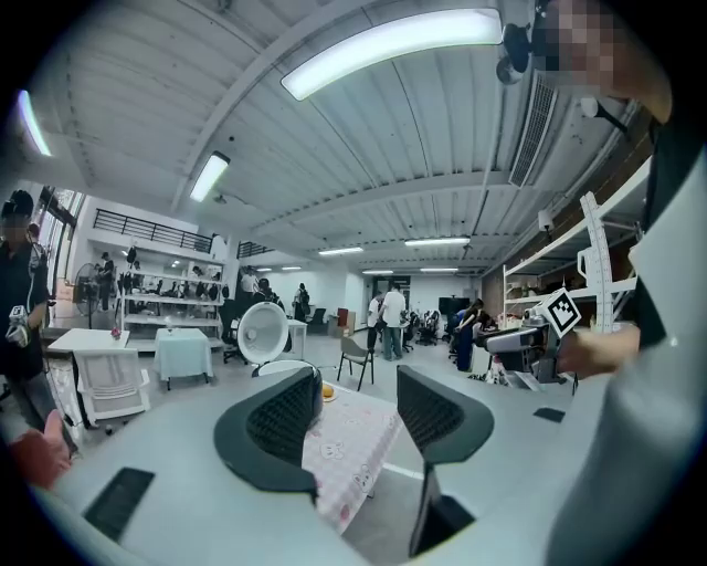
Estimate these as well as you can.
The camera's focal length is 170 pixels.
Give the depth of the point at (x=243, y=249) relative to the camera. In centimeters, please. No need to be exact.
approx. 506 cm
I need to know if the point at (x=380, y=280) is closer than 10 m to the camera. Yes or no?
yes
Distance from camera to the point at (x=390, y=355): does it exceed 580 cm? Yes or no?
no
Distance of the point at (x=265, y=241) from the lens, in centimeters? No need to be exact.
approx. 406 cm
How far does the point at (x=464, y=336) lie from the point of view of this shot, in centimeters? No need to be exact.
approx. 323 cm
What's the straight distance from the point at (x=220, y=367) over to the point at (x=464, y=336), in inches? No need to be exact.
approx. 188 in
